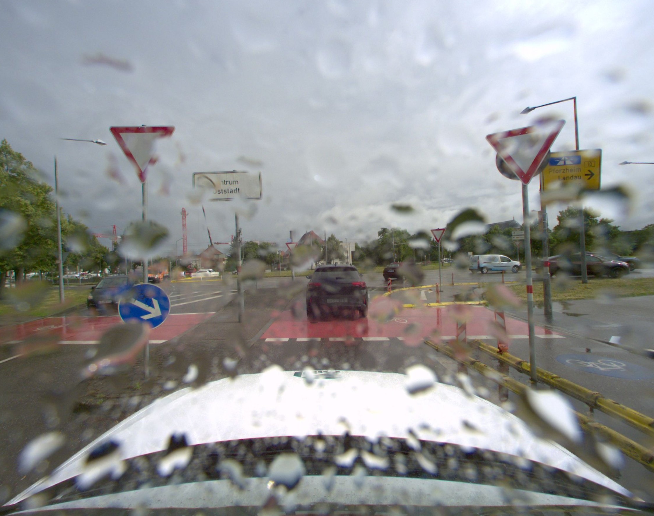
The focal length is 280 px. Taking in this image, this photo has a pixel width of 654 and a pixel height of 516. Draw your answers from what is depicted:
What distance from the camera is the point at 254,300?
11.6m

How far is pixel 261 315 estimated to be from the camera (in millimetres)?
8491

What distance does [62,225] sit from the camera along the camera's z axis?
1752 centimetres

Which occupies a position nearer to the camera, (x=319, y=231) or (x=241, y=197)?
(x=241, y=197)

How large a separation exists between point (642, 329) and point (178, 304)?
881cm

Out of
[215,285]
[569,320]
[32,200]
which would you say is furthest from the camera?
[32,200]

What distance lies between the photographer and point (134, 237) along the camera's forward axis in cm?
7108

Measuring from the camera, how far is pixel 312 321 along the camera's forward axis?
7.61 meters

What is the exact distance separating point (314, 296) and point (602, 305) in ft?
29.0

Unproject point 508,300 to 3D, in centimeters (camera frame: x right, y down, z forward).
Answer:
(635, 151, 1040)

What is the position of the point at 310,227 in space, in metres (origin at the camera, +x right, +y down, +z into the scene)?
(-1.14, -1.93, 18.16)

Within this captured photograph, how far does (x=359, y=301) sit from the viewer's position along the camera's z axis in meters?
7.70

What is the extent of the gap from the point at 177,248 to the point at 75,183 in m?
1.34

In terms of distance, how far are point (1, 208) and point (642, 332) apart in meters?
30.0

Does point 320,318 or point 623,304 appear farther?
point 623,304

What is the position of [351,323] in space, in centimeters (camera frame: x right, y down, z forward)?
(61, 172, 760)

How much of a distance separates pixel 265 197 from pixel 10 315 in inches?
558

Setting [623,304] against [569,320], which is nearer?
[569,320]

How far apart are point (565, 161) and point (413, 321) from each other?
487 centimetres

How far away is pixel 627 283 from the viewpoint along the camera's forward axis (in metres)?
14.4

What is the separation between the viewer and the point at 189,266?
3.71m

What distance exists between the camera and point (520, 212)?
28.2 feet

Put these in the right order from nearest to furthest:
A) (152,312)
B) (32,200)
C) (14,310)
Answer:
(152,312) < (14,310) < (32,200)
